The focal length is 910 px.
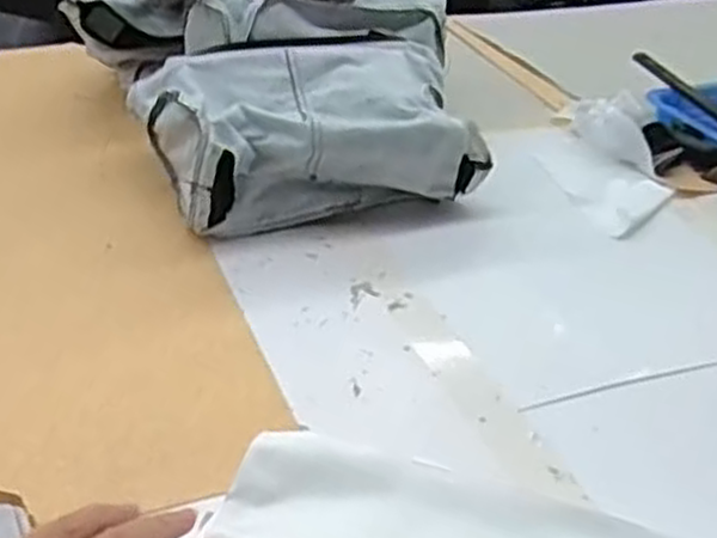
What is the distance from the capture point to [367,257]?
761 millimetres

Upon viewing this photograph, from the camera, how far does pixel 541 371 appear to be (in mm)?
653

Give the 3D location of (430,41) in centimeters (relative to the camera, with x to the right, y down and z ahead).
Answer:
(7.5, -23.6, 94.1)

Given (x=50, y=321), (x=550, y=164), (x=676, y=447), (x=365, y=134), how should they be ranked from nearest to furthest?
(x=676, y=447), (x=50, y=321), (x=365, y=134), (x=550, y=164)

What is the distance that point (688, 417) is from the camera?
2.008 feet

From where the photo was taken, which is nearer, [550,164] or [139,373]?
[139,373]

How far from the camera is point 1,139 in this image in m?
0.90

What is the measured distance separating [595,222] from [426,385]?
0.29 m

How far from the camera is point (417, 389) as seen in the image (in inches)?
24.63

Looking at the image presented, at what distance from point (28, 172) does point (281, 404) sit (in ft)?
1.26

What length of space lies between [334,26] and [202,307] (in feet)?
1.17

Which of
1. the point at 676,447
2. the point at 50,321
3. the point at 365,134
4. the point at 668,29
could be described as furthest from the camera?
the point at 668,29

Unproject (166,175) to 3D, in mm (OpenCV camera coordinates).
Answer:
(-175, -85, 829)

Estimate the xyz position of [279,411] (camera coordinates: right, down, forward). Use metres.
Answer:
(-0.053, 0.095, 0.604)

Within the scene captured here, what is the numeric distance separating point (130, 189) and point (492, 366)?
1.229 ft

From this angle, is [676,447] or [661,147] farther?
[661,147]

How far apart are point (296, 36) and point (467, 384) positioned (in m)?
0.41

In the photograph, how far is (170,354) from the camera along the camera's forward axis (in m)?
0.65

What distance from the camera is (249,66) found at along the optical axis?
825 mm

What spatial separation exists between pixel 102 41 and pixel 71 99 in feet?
0.24

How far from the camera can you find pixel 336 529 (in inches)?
17.21

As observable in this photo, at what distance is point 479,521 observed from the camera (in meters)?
0.44

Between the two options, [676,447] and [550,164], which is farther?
[550,164]
